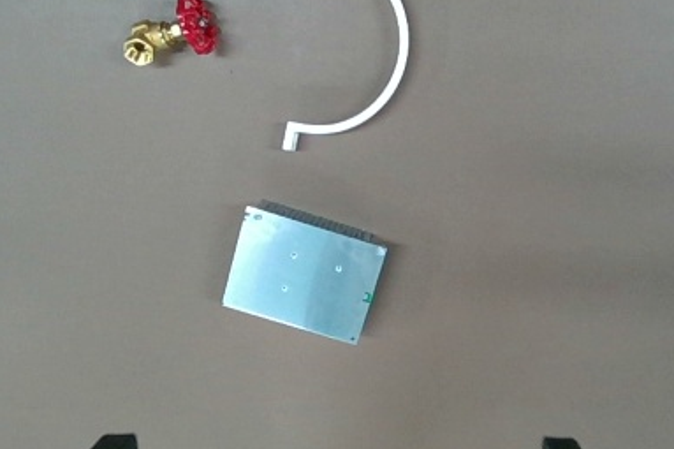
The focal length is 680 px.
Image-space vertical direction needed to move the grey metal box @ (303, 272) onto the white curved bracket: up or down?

Up

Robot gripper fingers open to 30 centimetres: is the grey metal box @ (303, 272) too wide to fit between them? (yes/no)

No

